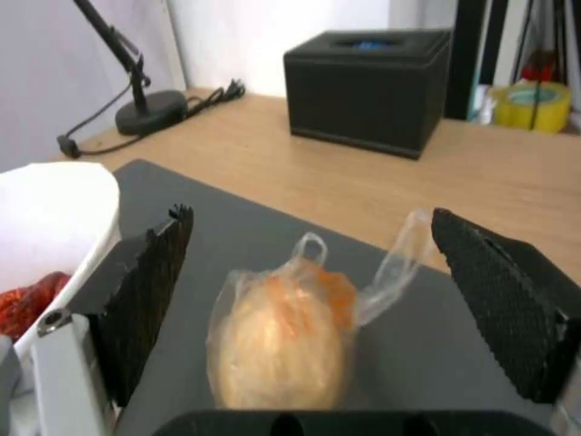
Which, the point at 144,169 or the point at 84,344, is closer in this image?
the point at 84,344

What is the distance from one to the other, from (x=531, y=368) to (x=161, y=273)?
10.9 cm

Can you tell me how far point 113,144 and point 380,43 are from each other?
0.473 meters

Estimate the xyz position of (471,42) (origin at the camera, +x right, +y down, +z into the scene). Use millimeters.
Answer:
(298, -217, 481)

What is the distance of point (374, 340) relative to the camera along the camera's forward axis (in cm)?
19.1

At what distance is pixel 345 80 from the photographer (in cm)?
36.0

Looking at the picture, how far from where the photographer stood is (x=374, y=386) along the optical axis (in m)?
0.170

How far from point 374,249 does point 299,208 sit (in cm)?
8.9

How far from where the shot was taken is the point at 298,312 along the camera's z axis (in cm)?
14.6

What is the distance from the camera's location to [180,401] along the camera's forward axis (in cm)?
18.2

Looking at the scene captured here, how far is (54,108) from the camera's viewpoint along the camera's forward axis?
2.247 ft

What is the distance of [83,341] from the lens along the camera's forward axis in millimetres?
64

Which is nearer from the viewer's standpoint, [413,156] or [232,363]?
[232,363]

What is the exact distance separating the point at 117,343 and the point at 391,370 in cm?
15.3

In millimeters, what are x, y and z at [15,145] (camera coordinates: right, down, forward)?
(-617, -117, 640)

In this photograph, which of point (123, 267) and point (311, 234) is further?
point (311, 234)

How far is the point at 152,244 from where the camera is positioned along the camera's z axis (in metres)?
0.091

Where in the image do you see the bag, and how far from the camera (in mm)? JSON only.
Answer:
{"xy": [290, 338], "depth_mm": 139}
